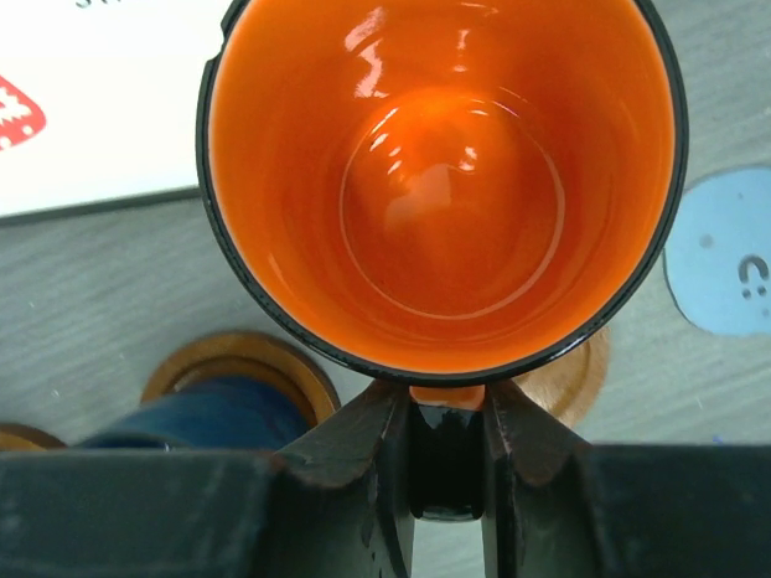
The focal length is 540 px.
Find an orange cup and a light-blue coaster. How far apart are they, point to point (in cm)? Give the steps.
Orange cup: at (444, 134), depth ~ 13.8 cm
Light-blue coaster: at (751, 248), depth ~ 26.3 cm
Difference in the image plane ~ 14.9 cm
Depth difference = 26.3 - 13.8 = 12.5 cm
Straight-line distance = sqrt(difference in the image plane**2 + depth difference**2) = sqrt(14.9**2 + 12.5**2) = 19.4 cm
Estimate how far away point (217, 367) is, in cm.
27.4
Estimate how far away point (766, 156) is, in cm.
25.8
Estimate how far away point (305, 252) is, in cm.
12.1
